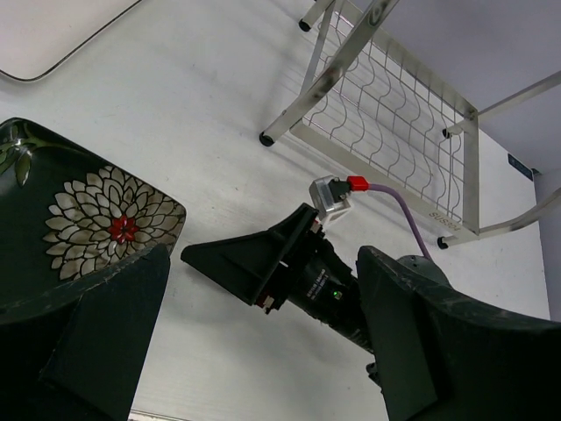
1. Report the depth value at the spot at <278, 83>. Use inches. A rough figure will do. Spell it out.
Twenty-one inches
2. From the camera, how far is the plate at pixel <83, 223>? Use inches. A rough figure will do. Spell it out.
Thirteen inches
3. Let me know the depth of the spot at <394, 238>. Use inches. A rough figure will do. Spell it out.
Twenty-two inches
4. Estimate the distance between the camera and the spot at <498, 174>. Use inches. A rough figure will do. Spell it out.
Thirty-two inches
